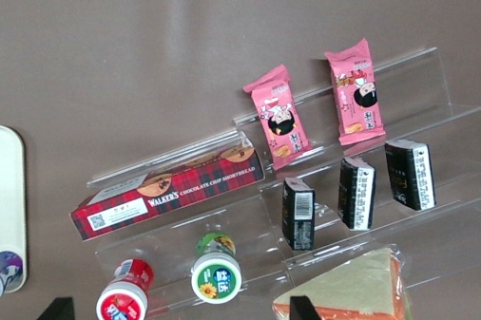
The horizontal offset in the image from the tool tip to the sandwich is 6.0 inches right.
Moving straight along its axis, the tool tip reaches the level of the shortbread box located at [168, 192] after 11.3 inches.
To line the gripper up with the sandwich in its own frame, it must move 3.8 inches down.
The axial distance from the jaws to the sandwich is 7.2 inches.
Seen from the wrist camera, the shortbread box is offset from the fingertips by 1.6 inches left.
